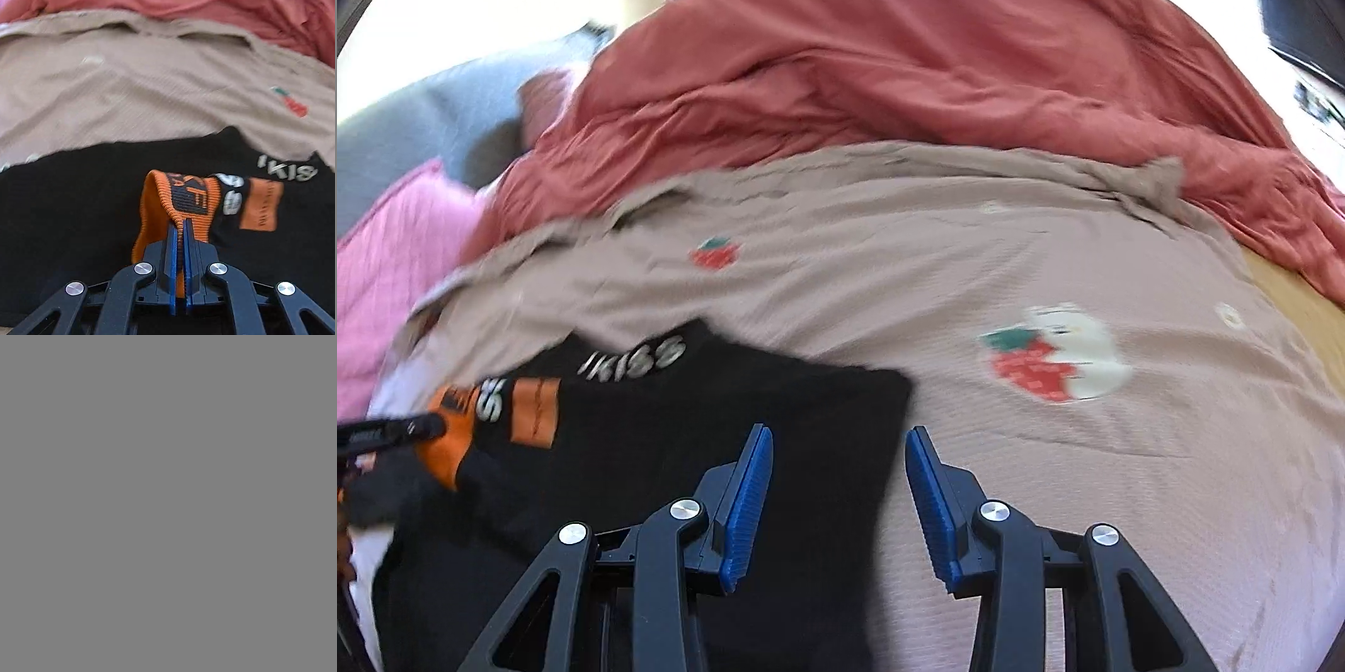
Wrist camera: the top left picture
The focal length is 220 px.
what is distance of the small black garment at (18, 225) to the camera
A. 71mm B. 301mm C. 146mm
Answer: C
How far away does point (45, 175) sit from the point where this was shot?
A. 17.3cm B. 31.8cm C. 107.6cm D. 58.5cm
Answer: A
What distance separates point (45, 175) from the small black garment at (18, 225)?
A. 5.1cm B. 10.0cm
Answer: A
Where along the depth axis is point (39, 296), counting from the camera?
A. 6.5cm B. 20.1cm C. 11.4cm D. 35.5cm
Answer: C
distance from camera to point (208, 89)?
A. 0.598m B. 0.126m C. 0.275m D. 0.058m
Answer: C
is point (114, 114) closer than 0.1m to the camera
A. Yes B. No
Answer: B
